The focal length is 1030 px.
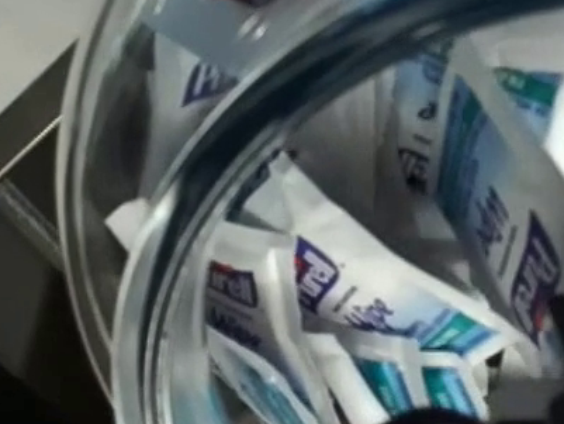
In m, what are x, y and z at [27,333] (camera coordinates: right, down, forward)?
(-0.116, 0.056, 0.492)

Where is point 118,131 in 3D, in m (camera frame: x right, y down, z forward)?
(-0.033, -0.016, 0.216)

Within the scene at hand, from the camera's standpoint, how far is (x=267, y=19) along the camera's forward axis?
182 mm

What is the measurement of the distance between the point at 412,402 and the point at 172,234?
88mm

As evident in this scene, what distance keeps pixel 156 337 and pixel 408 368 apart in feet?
0.235

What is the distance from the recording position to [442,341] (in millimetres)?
212

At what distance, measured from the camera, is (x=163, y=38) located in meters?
0.202

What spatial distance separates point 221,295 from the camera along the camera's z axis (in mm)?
204

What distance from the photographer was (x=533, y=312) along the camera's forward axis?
17.9 cm

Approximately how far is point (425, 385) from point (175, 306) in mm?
77

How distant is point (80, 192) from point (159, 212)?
0.066 metres

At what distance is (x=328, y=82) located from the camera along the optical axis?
13.5 centimetres

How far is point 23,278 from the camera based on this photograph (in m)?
0.478

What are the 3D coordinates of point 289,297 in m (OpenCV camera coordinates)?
(0.002, 0.017, 0.204)

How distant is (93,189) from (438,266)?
0.071 metres

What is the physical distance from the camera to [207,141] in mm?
144

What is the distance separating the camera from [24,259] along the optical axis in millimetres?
473
